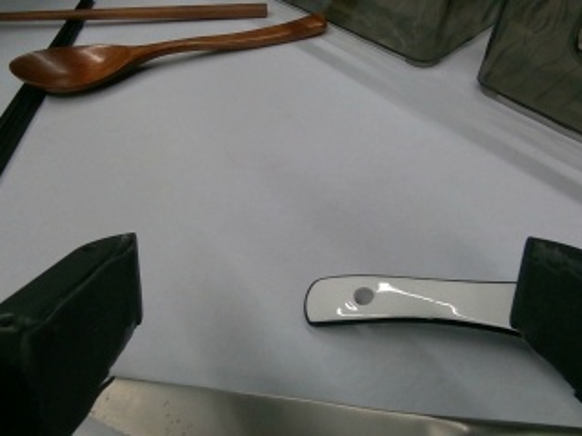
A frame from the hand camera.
[request] Depth to the white spoon handle at x=408, y=302, please.
[reply] about 12.0cm
[request] I want the one farther from the camera, the metal utensil at x=282, y=415 or the spot at pixel x=526, y=206.
[reply] the spot at pixel x=526, y=206
[request] Is distance camera to the spot at pixel x=282, y=238 smaller than 20cm?
[reply] yes
[request] Is the spot at pixel x=402, y=336 less than 30cm from the camera?
[reply] yes
[request] Depth check: which is nearer the camera, the spot at pixel x=11, y=137 or the spot at pixel x=230, y=260?
[reply] the spot at pixel x=230, y=260
[request] Of the spot at pixel x=473, y=306 and the spot at pixel x=173, y=99, which has the smaller depth?
[reply] the spot at pixel x=473, y=306
